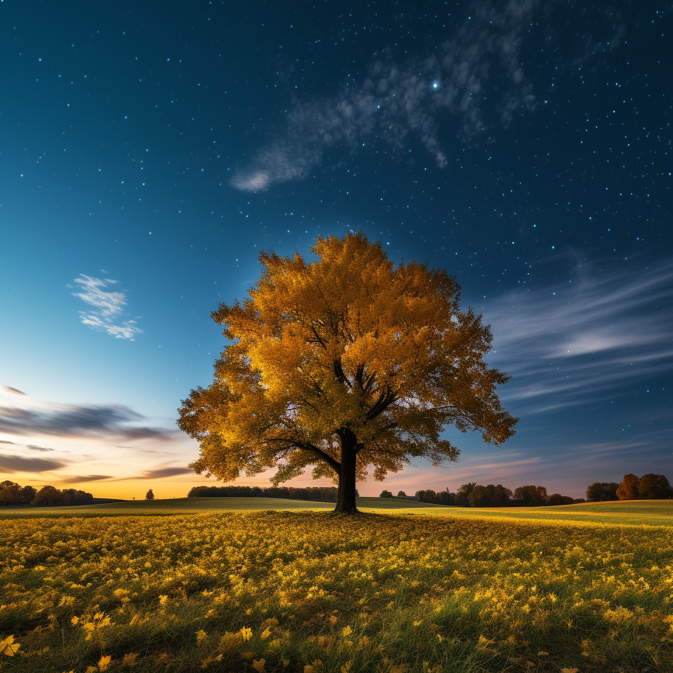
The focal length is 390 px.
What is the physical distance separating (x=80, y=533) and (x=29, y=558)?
112 inches

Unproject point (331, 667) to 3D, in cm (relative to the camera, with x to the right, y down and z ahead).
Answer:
(-3, 247, 291)

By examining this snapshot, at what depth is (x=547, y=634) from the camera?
11.8 ft

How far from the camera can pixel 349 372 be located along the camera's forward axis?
641 inches

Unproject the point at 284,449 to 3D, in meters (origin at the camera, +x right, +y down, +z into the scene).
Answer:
(-2.33, 5.05, 17.51)

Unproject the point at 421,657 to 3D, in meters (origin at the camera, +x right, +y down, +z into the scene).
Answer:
(0.68, 2.58, 3.11)

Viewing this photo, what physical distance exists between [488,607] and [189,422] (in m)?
16.0

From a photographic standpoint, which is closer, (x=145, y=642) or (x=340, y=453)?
(x=145, y=642)

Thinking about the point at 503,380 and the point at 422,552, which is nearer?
the point at 422,552

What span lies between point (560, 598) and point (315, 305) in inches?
498

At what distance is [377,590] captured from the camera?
5206 mm

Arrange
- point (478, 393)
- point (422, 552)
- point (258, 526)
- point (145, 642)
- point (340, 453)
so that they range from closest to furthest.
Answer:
point (145, 642)
point (422, 552)
point (258, 526)
point (478, 393)
point (340, 453)

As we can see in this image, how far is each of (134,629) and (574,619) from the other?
4.22 m

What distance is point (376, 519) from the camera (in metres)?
14.9

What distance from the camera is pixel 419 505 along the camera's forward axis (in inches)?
1797

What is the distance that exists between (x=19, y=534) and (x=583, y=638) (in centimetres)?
1152

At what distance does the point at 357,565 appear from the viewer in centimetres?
654

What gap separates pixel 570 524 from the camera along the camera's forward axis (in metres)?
16.6

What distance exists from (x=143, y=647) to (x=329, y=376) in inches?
447

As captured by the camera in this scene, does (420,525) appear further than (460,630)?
Yes

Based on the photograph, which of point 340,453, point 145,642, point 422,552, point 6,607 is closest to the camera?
point 145,642

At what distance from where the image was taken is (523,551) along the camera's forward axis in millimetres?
8383

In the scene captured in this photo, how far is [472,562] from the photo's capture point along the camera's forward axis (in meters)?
6.70
